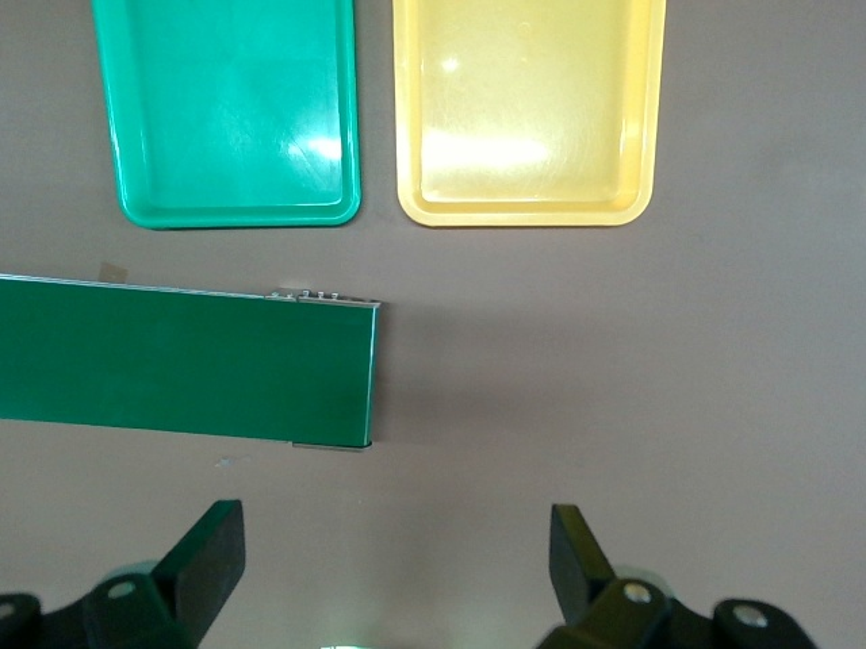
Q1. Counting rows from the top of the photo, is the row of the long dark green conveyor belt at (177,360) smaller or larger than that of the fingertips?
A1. Smaller.

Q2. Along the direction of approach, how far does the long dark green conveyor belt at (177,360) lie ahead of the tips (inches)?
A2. 14.5

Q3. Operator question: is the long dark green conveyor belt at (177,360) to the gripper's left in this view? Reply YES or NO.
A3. YES.

